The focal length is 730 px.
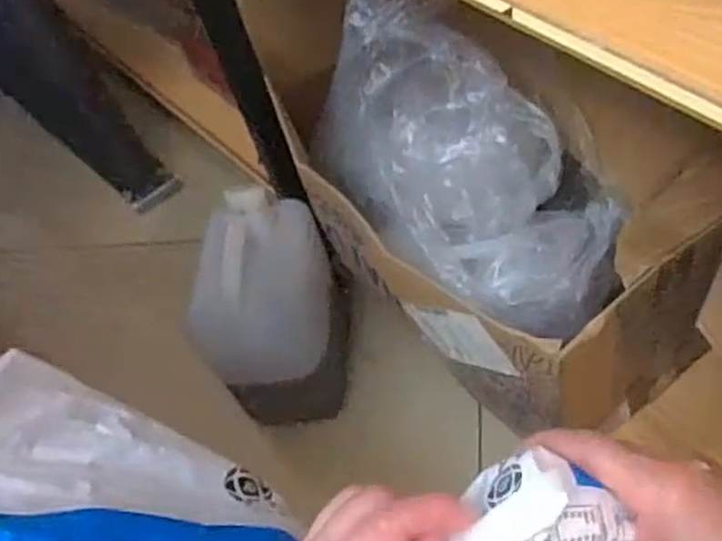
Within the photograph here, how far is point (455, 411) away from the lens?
918 millimetres

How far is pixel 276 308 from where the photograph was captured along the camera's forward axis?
86.0cm

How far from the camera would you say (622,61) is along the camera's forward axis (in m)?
0.383

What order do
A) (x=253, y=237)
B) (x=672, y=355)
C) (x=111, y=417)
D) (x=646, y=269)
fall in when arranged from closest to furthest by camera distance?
(x=111, y=417) → (x=646, y=269) → (x=672, y=355) → (x=253, y=237)

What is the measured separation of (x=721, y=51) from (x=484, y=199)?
32.2 centimetres

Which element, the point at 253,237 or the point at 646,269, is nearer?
the point at 646,269

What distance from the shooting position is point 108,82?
4.074ft

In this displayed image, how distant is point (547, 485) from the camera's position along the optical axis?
0.273 metres

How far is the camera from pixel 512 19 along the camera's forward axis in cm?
42.9

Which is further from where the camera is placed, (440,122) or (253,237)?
(253,237)

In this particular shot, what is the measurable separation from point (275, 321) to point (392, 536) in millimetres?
592

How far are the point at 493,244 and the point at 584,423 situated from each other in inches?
8.03

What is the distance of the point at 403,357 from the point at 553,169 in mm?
348

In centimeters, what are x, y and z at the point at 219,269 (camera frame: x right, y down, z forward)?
(-14.6, 0.0, 84.4)

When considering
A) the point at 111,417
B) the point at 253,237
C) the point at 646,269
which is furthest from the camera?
the point at 253,237

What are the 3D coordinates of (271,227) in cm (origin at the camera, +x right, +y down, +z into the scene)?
(-9.5, -4.8, 87.9)

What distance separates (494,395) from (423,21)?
1.176 feet

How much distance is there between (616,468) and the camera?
11.82 inches

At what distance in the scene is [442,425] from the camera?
35.95 inches

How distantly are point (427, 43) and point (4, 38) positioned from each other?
3.783 feet

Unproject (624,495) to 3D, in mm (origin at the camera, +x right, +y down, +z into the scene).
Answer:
(113, 97, 297)

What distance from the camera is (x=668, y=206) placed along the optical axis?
621 millimetres
